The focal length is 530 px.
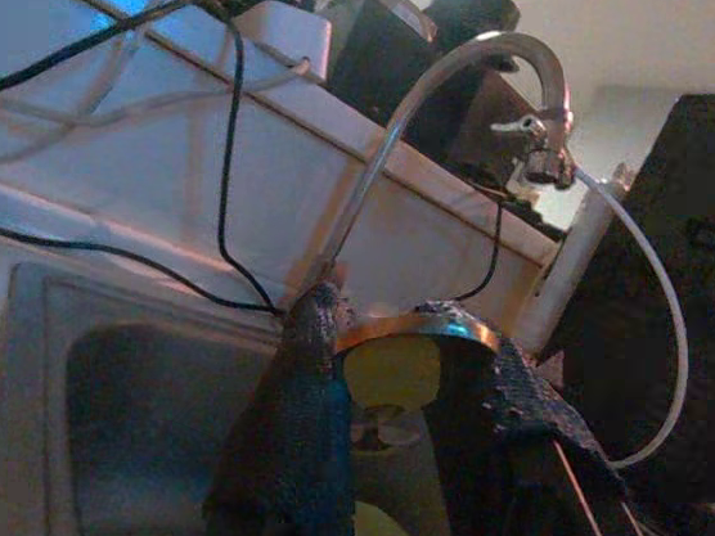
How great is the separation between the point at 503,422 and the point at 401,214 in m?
0.565

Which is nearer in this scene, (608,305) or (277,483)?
(277,483)

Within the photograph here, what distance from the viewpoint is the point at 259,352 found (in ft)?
1.548

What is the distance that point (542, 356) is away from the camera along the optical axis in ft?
2.105

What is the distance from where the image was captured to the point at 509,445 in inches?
2.53

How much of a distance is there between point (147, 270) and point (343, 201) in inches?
8.47

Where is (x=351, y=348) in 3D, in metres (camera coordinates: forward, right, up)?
(0.080, -0.001, -0.012)

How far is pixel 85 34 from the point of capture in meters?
0.386

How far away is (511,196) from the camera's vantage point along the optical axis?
70.1 centimetres

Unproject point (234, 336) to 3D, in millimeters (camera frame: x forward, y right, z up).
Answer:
(462, -110, -61)

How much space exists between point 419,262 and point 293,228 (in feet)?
0.630

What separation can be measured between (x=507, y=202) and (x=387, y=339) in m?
0.650

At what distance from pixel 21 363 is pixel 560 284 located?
1.904 ft

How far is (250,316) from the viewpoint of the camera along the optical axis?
1.695ft

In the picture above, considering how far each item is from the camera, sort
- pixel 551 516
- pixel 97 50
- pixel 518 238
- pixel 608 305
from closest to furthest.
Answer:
pixel 551 516
pixel 97 50
pixel 608 305
pixel 518 238

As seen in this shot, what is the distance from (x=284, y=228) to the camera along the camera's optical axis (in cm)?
54.4

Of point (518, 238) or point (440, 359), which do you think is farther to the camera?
point (518, 238)

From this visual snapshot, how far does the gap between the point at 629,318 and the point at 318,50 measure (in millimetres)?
435

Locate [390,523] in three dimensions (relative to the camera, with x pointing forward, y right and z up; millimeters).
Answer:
(550, 34, -271)

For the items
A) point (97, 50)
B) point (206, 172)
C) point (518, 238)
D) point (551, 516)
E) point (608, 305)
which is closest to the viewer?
point (551, 516)

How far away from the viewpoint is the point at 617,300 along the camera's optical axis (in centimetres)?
59.9

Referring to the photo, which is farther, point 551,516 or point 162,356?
point 162,356

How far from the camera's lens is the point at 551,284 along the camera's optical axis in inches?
26.23
